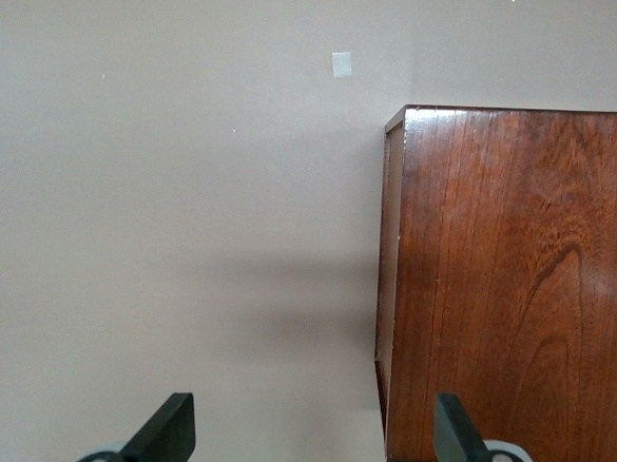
How far is the wooden box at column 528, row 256 displaced sideways from the gripper fingers?
(a) 178 millimeters to the left
(b) 178 millimeters to the right
b
Distance the end effector must still advance to come level with the wooden box?
(a) 204 millimeters
(b) 123 millimeters
(c) 74 millimeters
a
